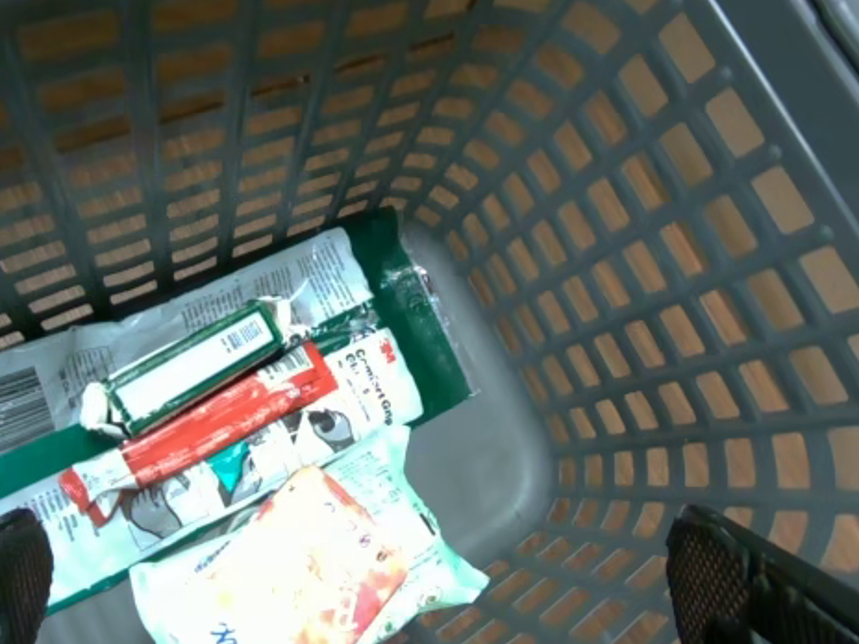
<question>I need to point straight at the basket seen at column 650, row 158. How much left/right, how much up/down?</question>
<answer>124 mm right and 25 mm up</answer>
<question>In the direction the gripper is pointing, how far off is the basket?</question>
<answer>192 mm</answer>
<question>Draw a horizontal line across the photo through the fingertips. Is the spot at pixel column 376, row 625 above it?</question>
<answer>no</answer>
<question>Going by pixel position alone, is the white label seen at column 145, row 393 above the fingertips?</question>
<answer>yes</answer>
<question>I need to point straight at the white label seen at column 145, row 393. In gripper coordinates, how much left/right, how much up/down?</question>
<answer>108 mm left and 89 mm down</answer>
